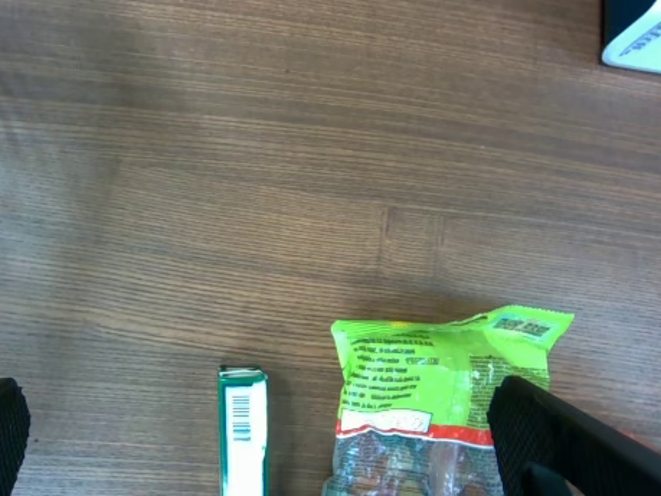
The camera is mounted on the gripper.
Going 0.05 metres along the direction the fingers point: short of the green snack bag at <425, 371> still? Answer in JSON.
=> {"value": true}
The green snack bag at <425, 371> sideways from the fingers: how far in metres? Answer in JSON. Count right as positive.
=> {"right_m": 0.085}
